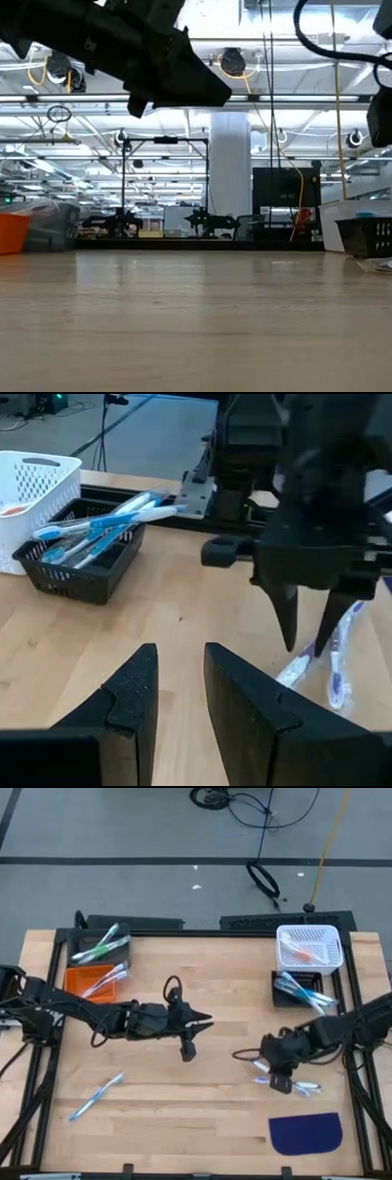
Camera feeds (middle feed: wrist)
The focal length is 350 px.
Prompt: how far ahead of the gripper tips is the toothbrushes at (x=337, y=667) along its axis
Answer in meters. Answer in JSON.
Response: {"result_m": 0.18}

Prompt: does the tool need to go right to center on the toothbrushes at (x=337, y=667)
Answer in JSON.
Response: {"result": true}

